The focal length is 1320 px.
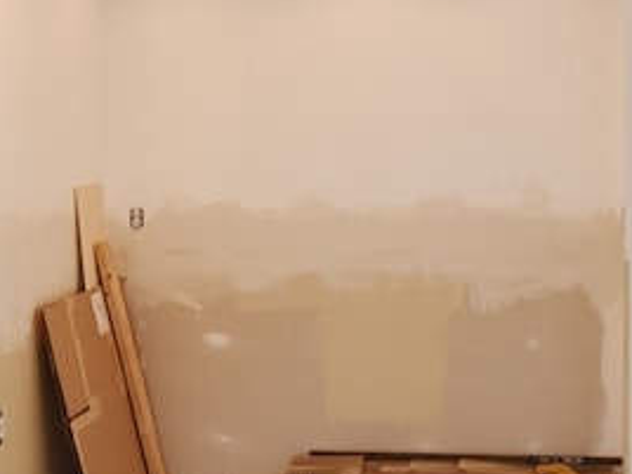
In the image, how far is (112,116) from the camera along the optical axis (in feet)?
17.5

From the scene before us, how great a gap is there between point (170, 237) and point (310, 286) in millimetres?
602

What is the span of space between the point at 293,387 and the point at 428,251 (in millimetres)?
772

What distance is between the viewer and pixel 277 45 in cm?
520

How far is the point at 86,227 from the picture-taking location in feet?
16.6

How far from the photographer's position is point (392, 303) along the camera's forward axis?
5.21 metres

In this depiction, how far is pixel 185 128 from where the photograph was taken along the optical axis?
17.4 feet

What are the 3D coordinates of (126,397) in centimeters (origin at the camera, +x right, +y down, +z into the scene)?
(-74, 62, 517)

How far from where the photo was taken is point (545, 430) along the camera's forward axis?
5160 millimetres

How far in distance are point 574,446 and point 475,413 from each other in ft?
1.31

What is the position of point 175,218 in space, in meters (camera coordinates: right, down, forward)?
(-0.57, -0.08, 5.32)

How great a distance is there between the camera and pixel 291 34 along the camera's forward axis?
5182mm

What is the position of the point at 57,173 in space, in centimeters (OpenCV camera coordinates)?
(-95, -23, 483)

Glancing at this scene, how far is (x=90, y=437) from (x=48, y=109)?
1181mm

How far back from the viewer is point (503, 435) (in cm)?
519

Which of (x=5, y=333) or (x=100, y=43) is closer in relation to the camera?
(x=5, y=333)

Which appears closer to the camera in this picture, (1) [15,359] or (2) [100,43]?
(1) [15,359]

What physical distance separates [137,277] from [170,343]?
0.30m

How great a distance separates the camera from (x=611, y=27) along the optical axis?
16.3 feet

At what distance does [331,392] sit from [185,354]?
61 cm

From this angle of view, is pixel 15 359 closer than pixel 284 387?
Yes
